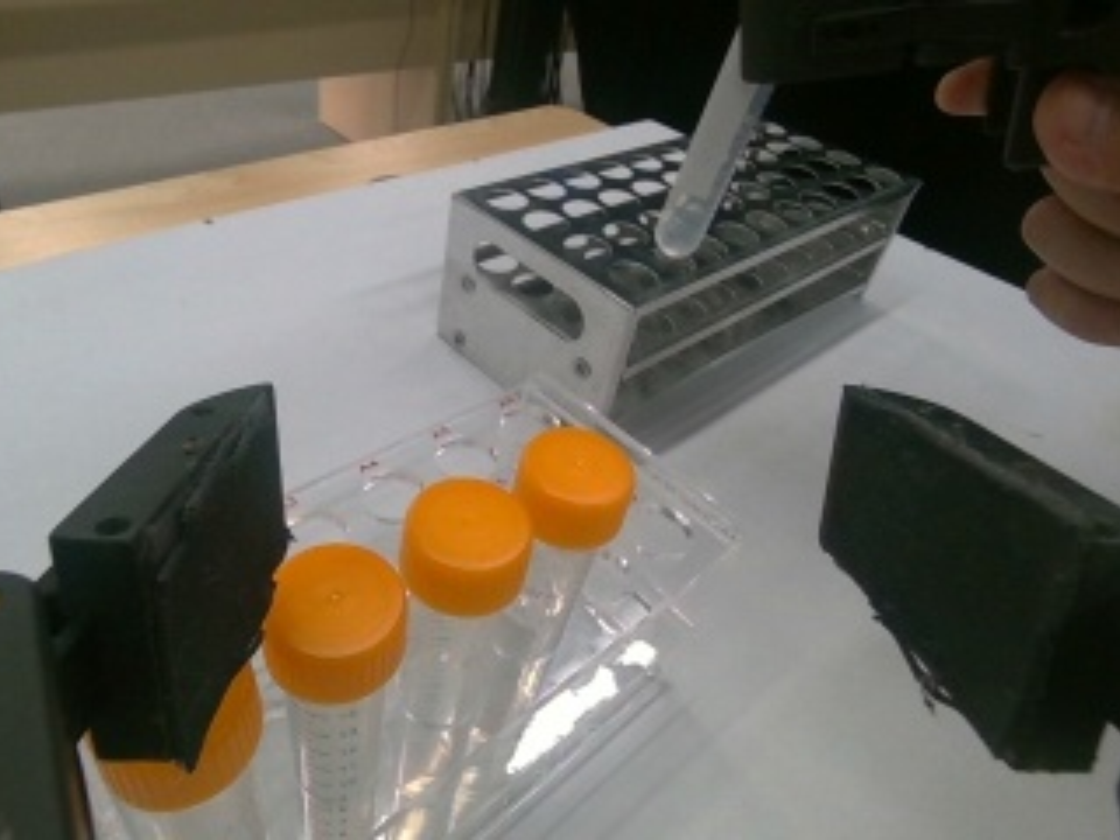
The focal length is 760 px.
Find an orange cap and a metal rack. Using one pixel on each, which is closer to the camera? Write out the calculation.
Orange cap: at (575, 484), depth ≈ 13.0 cm
Metal rack: at (575, 306), depth ≈ 30.5 cm
Compare the depths: 13.0 < 30.5
Closer: orange cap
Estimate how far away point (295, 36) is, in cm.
156.1
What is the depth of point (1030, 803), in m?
0.225
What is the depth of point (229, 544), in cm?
7.7
